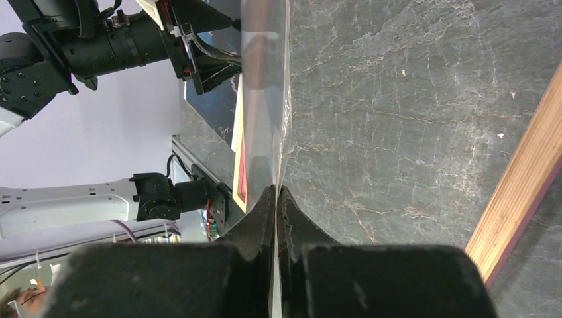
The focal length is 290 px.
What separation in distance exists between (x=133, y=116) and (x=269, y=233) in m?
0.80

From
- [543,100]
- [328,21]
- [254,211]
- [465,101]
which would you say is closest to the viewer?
[254,211]

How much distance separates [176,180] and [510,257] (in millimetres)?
794

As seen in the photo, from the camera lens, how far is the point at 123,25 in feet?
1.03

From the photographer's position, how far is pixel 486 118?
17.6cm

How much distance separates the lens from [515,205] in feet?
0.53

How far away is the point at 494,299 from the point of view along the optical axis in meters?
0.18

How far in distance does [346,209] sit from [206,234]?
44.6 cm

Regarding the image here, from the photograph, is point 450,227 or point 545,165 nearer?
point 545,165

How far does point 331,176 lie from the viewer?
0.30 meters

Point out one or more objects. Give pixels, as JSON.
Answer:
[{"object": "clear sheet", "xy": [263, 79]}]

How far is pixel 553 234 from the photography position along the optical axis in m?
0.16

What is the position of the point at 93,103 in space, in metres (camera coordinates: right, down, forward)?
(-0.468, -0.143, 0.713)

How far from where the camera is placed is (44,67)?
295 mm

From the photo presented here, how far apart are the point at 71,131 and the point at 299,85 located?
66.5 centimetres

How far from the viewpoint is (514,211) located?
0.538ft

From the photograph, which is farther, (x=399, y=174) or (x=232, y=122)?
(x=232, y=122)

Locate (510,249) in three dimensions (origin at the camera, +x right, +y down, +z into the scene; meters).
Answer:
(0.139, 0.054, 0.171)
